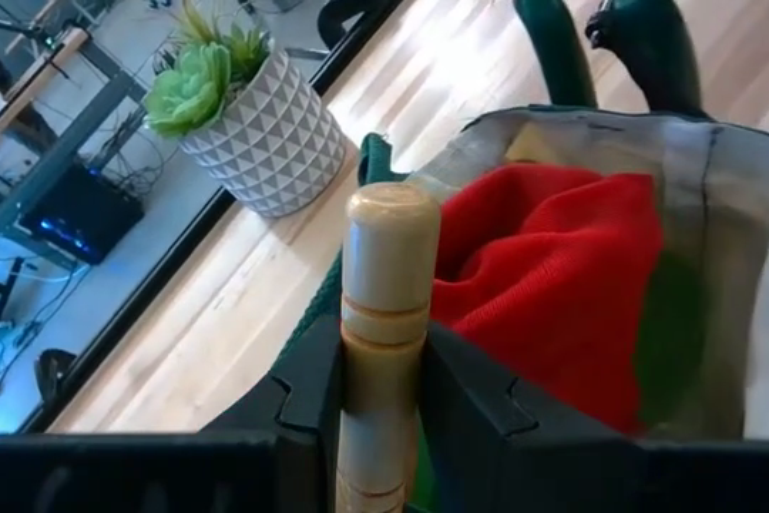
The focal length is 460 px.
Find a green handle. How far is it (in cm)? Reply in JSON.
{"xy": [563, 56], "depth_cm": 15.8}
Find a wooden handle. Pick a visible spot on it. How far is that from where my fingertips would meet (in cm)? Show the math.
Where the fingertips would meet: at (373, 341), depth ≈ 11.0 cm
Wooden handle: at (392, 211), depth ≈ 7.9 cm
Ahead = object depth - fingertip depth = 7.9 - 11.0 = -3.1 cm
Right of the fingertips ≈ 0.0 cm
Down from the fingertips ≈ -2.7 cm
Straight-line distance = sqrt(ahead^2 + right^2 + down^2) = sqrt((-3.1)^2 + 0.0^2 + (-2.7)^2) = 4.1 cm
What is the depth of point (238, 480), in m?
0.04
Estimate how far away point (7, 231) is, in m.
2.76
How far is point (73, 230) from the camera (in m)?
2.74
